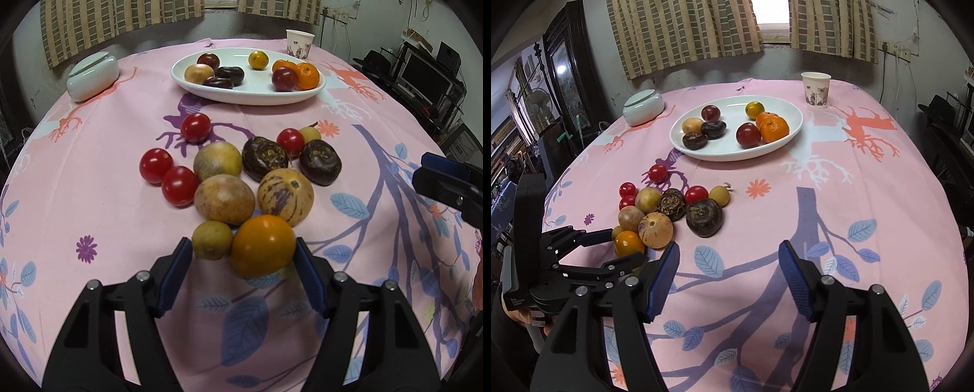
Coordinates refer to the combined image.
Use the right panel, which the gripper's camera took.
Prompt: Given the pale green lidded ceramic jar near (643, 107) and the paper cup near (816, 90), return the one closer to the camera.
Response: The paper cup

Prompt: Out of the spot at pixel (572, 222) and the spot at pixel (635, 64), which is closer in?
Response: The spot at pixel (572, 222)

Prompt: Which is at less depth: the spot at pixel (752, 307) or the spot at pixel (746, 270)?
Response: The spot at pixel (752, 307)

